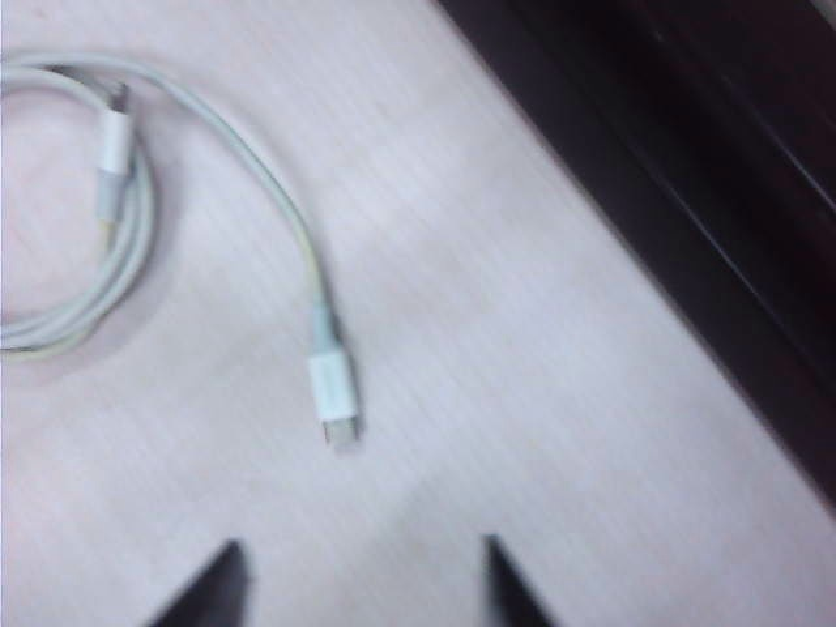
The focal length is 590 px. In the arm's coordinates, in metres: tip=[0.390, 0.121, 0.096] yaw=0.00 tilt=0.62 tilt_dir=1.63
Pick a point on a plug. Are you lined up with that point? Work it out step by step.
Plug: pixel (332, 391)
Where the gripper would land if lowered straight down: (402, 473)
Gap right in the image ≈ -0.018 m
Gap up in the image ≈ 0.021 m
Image right, in the arm's axes = (cos(yaw), sin(yaw)) = (cos(0.00), sin(0.00)) = (1.000, 0.000)
Image up, in the arm's axes = (-sin(yaw), cos(yaw)) = (0.000, 1.000)
Move = gap right × image right + gap up × image up = -0.018 × (1.000, 0.000) + 0.021 × (0.000, 1.000) = (-0.018, 0.021) m
Target = tip + move = (0.390, 0.121) + (-0.018, 0.021) = (0.372, 0.142) m
Distance to move = √((-0.018)² + 0.021²) = 0.028 m
Lined up (within 0.02 m)? 0.028 ≥ 0.02, so no
